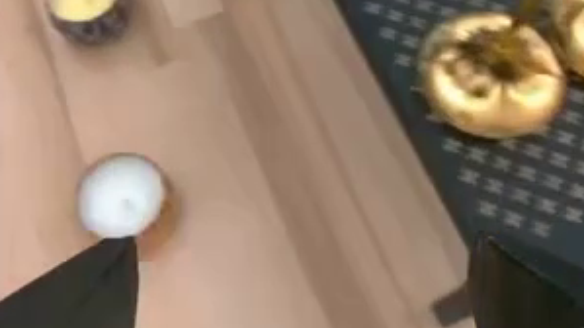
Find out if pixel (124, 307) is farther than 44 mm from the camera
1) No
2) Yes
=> 2)
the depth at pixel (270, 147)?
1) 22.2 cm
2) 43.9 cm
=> 2)
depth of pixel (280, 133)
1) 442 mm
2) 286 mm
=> 1)
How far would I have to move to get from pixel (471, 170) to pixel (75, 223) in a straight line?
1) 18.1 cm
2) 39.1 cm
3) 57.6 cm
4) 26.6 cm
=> 4)
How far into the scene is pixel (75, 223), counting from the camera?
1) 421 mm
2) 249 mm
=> 1)
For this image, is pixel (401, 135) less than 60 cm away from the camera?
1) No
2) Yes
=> 2)
